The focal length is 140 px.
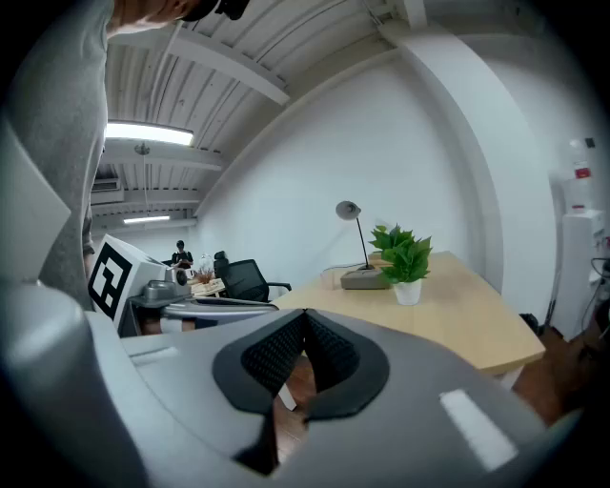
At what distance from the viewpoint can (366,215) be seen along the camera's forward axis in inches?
44.00

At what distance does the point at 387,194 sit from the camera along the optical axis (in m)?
1.00

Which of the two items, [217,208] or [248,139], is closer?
[248,139]

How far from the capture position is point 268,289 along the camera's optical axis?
1.58 meters

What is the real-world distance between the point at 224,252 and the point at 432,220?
10.449ft

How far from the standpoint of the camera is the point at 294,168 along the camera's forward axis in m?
1.45

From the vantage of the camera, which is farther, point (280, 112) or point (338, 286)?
point (280, 112)

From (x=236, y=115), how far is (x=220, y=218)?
1.84 meters

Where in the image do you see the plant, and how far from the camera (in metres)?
(405, 259), 0.402 metres

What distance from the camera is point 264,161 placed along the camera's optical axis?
5.549 ft

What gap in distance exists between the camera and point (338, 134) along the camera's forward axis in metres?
1.13

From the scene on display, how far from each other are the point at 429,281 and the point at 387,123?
1.20 m

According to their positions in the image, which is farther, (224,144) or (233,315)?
(224,144)

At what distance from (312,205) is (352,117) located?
2.994 ft

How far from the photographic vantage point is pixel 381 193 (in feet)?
3.35

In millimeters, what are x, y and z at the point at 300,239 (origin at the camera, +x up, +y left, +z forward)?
(17, 60, 1536)

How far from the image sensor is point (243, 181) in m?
2.00

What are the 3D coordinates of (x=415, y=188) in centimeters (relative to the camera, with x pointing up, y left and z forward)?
(38.6, -79.1, 86.8)
